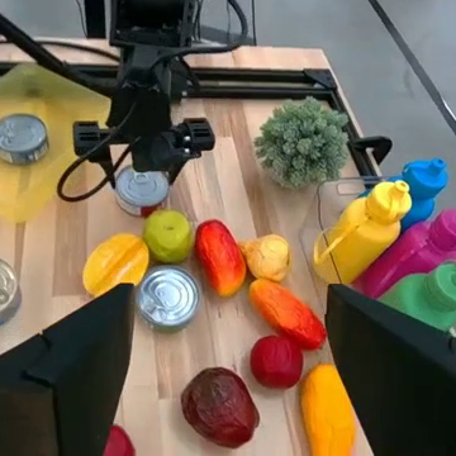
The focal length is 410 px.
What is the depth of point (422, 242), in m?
0.508
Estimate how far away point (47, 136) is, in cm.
71.2
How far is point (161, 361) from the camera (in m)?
0.532
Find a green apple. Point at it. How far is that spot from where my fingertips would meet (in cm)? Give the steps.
Where the fingertips would meet: at (230, 300), depth ≈ 10.9 cm
Green apple: at (167, 227), depth ≈ 57.1 cm
Forward = object depth - fingertip depth = 57.1 - 10.9 = 46.2 cm
Right of the fingertips ≈ -4.2 cm
Down from the fingertips ≈ -2.2 cm
Distance = √(forward² + right² + down²) = √(46.2² + (-4.2)² + (-2.2)²) = 46.4 cm
